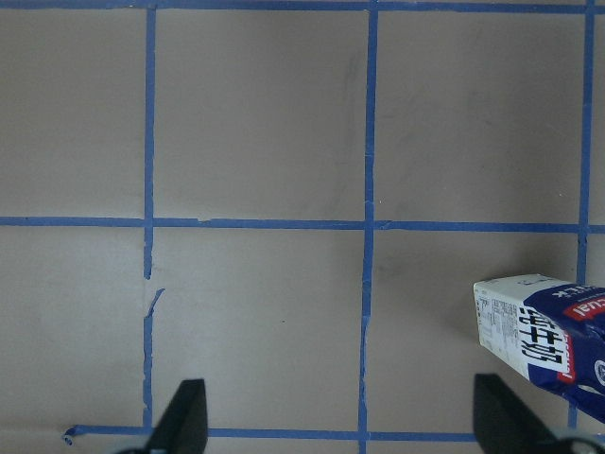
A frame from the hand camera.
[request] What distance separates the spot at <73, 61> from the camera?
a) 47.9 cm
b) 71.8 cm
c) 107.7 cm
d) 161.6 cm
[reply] a
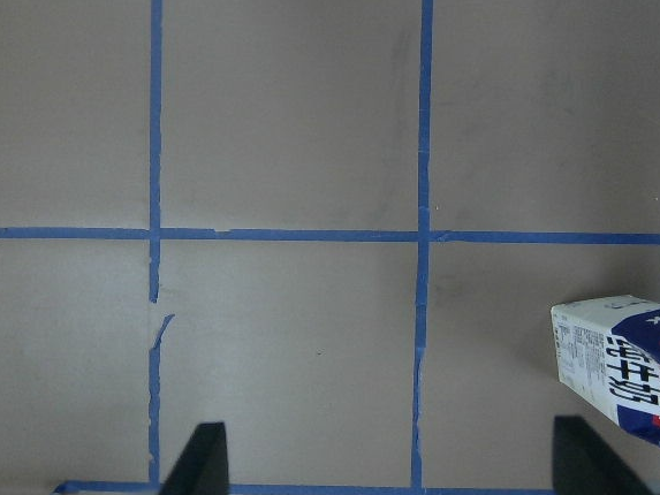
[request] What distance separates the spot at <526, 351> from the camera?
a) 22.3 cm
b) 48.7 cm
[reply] b
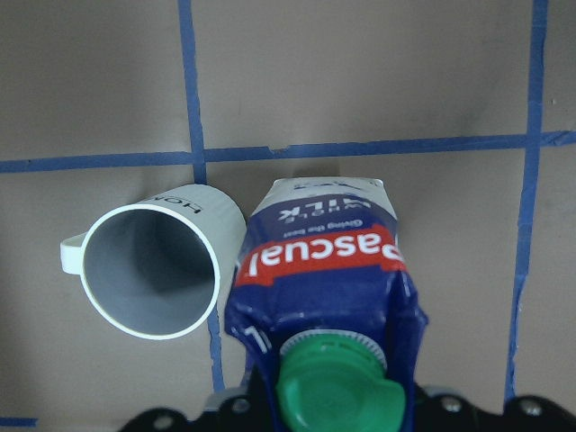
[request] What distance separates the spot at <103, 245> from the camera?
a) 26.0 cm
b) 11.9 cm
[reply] a
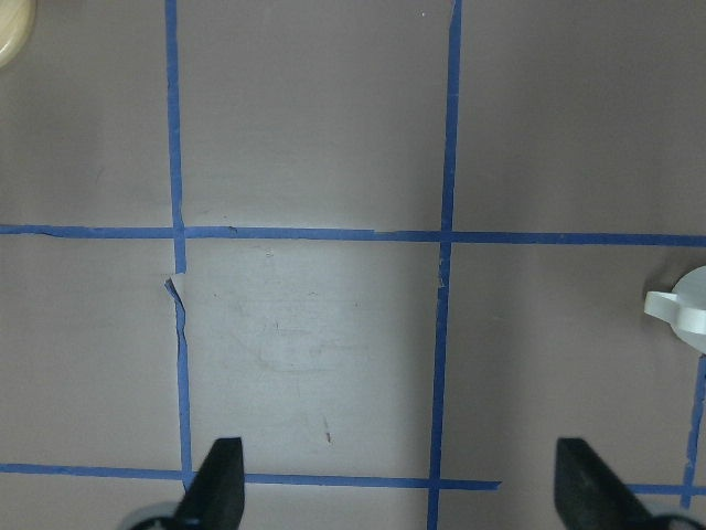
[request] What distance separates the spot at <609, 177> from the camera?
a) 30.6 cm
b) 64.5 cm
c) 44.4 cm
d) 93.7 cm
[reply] c
